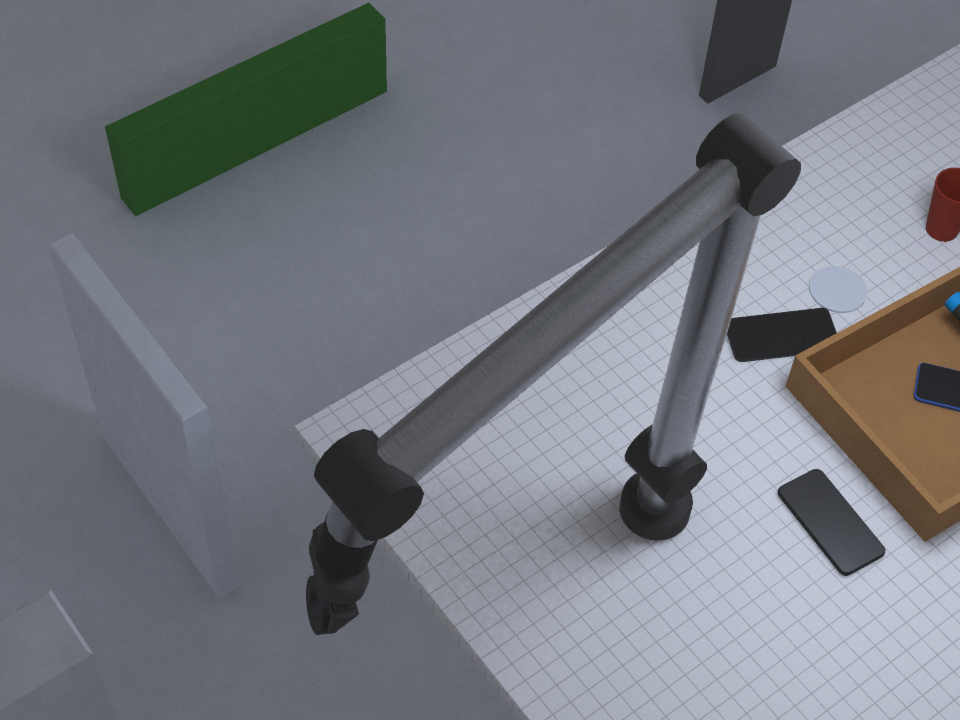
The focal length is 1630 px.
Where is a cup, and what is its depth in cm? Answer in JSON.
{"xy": [945, 206], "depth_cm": 244.5}
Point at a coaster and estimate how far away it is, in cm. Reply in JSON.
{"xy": [838, 289], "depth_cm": 244.7}
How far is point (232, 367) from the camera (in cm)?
346.5
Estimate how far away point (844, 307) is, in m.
2.428
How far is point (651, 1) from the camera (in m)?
4.174
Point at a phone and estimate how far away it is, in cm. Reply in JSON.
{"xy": [778, 333], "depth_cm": 239.0}
